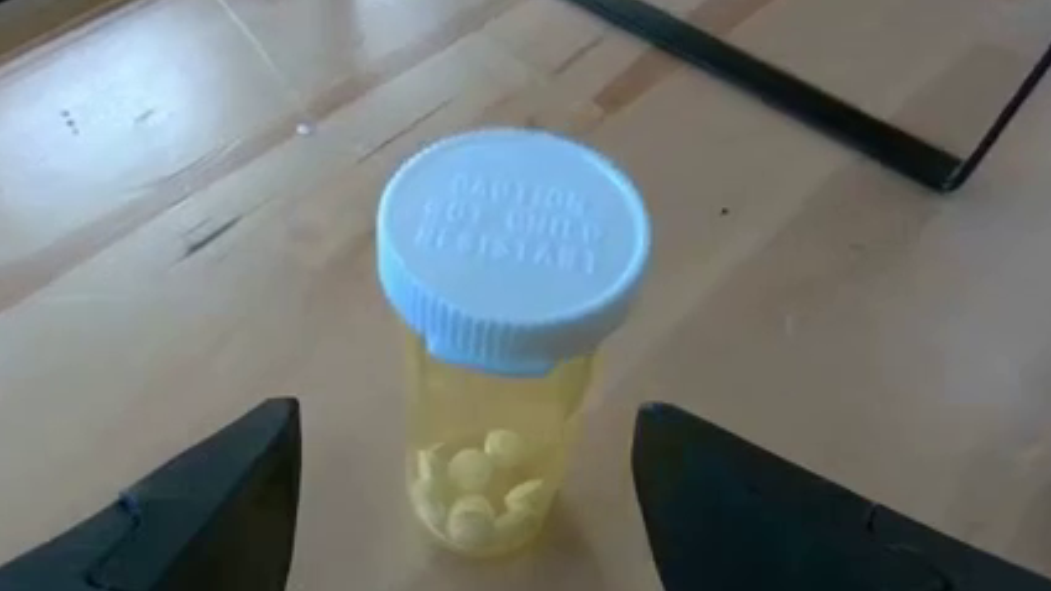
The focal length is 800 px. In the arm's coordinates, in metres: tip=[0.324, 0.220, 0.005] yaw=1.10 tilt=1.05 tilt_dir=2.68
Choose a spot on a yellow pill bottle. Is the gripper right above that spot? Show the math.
Yellow pill bottle: at (505, 347)
Where the gripper would land: (485, 440)
Gap right in the picture ≈ 0.000 m
Gap up in the picture ≈ -0.007 m (as if seen from straight overhead; perspective puts the point's pixel above the landing spot)
Picture right, in the arm's axes = (cos(yaw), sin(yaw)) = (cos(1.10), sin(1.10)) = (0.454, 0.891)
Picture up, in the arm's axes = (-sin(yaw), cos(yaw)) = (-0.891, 0.454)
Move = gap right × picture right + gap up × picture up = 0.000 × (0.454, 0.891) + (-0.007) × (-0.891, 0.454) = (0.006, -0.003) m
Target = tip + move = (0.324, 0.220) + (0.006, -0.003) = (0.330, 0.217) m
Distance to move = √(0.006² + (-0.003)²) = 0.007 m
Lined up (within 0.02 m)? 0.007 < 0.02, so yes
